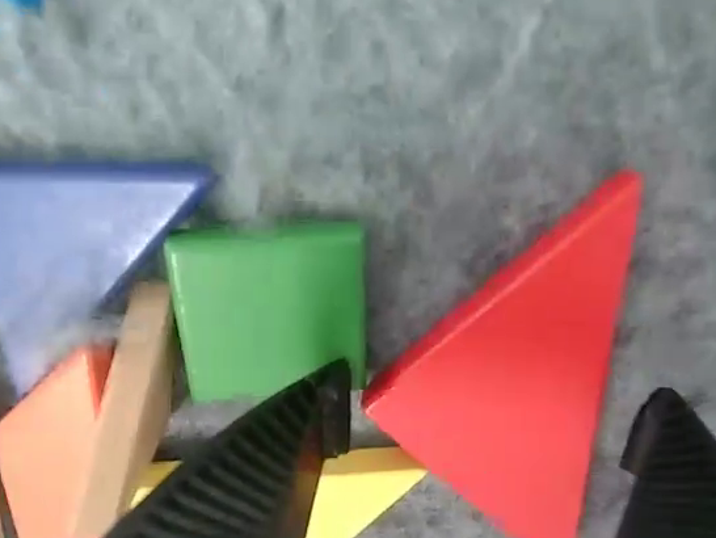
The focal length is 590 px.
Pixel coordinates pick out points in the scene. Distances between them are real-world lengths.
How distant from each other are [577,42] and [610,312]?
0.153 ft

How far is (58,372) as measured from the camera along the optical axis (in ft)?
0.39

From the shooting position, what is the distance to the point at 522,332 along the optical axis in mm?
106

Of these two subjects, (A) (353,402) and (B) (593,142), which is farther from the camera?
(A) (353,402)

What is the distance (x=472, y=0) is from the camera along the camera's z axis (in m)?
0.10

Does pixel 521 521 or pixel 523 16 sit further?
pixel 521 521

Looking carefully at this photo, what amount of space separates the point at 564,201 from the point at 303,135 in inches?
1.94

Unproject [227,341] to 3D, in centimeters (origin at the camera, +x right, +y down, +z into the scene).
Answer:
(-2.5, 1.4, 11.5)

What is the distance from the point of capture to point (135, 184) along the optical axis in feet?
0.34

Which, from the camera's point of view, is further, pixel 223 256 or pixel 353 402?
pixel 353 402

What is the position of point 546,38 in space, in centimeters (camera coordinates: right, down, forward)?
(3.1, -3.8, 9.8)

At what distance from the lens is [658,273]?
0.368 ft

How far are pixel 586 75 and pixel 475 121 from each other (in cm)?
2.0

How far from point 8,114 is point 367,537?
0.12 m

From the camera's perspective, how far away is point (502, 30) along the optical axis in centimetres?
9.8

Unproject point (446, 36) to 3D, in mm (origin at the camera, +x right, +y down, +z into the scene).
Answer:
(15, -39, 99)

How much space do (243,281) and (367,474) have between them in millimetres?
52

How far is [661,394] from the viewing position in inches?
4.30

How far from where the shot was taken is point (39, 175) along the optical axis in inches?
4.18

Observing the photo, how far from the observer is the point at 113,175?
105 millimetres

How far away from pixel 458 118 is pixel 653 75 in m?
0.03
